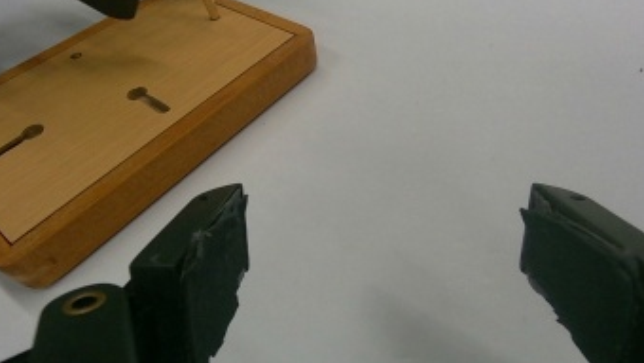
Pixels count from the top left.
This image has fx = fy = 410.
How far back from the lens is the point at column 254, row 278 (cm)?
Approximately 15.8 cm.

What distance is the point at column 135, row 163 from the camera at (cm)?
The camera is 17.5 cm from the point at column 135, row 163.

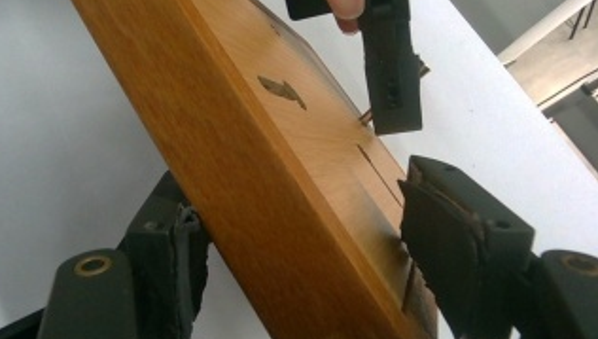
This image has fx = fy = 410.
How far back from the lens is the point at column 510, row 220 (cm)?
Approximately 7.3 cm.

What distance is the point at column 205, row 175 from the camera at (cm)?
The camera is 7.2 cm from the point at column 205, row 175.

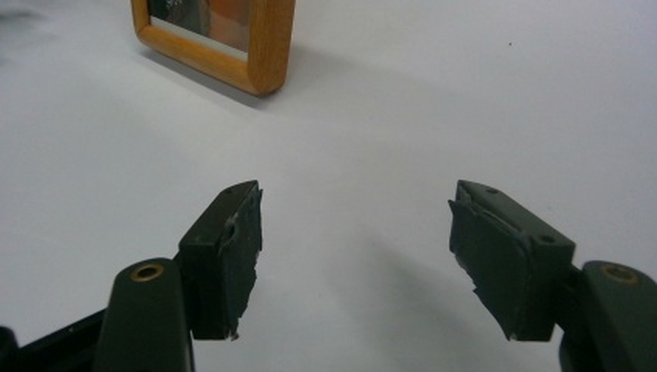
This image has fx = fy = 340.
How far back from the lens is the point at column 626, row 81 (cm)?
Approximately 17.8 cm.

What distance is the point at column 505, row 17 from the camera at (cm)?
The camera is 22.2 cm from the point at column 505, row 17.

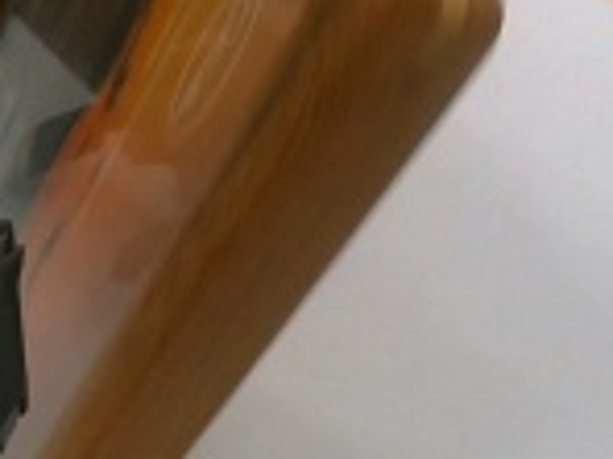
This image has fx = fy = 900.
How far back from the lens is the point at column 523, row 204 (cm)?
Approximately 30.9 cm.

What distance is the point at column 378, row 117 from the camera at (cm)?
The camera is 12.2 cm from the point at column 378, row 117.

